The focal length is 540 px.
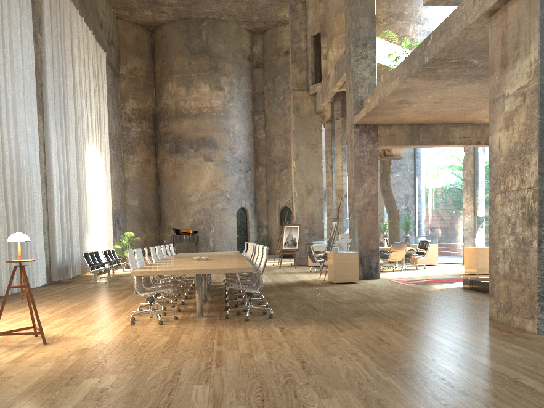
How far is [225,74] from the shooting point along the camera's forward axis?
2731 centimetres

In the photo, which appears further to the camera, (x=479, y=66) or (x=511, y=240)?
(x=479, y=66)

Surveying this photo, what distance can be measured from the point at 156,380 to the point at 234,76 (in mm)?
24471

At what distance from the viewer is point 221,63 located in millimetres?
27250

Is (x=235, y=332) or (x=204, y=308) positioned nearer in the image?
(x=235, y=332)

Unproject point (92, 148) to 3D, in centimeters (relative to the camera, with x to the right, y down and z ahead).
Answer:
(-635, -194, 1969)

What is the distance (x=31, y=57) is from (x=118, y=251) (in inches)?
466

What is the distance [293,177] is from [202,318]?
526 inches

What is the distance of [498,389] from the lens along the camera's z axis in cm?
384

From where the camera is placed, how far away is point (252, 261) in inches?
404

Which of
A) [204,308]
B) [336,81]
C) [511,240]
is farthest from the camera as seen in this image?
[336,81]

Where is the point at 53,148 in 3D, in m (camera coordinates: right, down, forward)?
(-5.95, -1.49, 15.20)

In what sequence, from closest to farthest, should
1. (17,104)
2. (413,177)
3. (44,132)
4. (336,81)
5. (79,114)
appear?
(17,104) < (44,132) < (336,81) < (79,114) < (413,177)

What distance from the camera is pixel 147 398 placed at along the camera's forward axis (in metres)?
3.87

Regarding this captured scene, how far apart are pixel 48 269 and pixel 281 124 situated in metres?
15.9

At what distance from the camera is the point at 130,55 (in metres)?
27.3

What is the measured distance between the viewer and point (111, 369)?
4801mm

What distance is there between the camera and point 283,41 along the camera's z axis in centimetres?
2800

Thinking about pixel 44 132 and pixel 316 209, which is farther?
pixel 316 209

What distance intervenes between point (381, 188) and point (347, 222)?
106 feet

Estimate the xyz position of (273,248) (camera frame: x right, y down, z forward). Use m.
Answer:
(0.10, 2.30, 28.12)

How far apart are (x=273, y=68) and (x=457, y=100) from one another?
17.9 metres

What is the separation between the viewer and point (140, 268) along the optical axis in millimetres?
7601
